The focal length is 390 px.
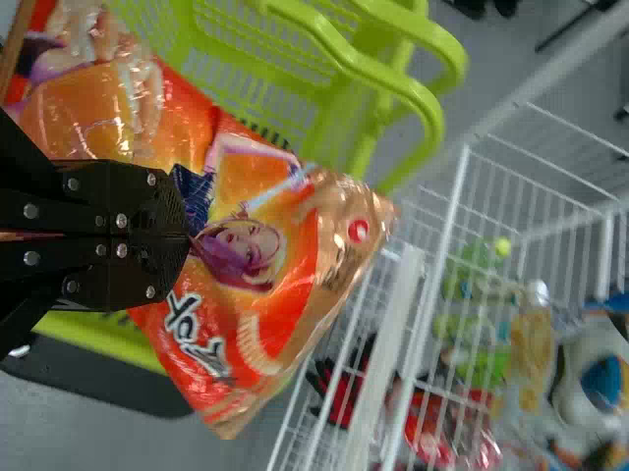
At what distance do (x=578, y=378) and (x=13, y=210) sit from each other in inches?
18.55

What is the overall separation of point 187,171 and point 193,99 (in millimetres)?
38

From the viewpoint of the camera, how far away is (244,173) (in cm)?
20.6

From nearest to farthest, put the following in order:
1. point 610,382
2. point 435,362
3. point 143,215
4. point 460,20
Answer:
point 143,215, point 610,382, point 435,362, point 460,20

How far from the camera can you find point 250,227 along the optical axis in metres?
0.202

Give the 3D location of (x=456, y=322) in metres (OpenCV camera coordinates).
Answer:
(0.249, 0.162, 0.700)

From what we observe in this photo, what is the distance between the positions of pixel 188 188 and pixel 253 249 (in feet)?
0.154

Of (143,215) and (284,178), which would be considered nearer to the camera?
(143,215)

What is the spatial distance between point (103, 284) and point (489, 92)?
5.633 feet

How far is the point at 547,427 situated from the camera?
38.4 centimetres

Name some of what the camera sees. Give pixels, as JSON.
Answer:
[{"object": "snack bag", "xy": [236, 294]}, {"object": "green basket", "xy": [343, 108]}]

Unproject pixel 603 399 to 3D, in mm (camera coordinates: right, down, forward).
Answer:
(269, 158, 363)

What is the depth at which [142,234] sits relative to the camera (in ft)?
0.460

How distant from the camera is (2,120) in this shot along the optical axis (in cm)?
9.2

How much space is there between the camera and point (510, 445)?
1.432 ft

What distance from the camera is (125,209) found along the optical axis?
0.131 meters

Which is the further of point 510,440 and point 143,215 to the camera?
point 510,440

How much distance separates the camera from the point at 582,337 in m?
0.404
